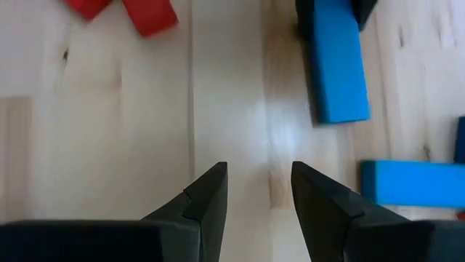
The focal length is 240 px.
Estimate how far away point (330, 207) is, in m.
0.068
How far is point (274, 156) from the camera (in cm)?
14.2
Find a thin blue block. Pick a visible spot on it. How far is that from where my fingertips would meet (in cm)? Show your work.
Where the fingertips would meet: at (260, 172), depth: about 10.9 cm
Thin blue block: at (422, 184), depth: about 12.8 cm
Forward = object depth - fingertip depth = 12.8 - 10.9 = 1.9 cm
Right of the fingertips: about 9.1 cm
Down from the fingertips: about 1.0 cm
Total distance = sqrt(forward^2 + right^2 + down^2) = sqrt(1.9^2 + 9.1^2 + 1.0^2) = 9.3 cm
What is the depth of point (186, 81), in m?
0.145
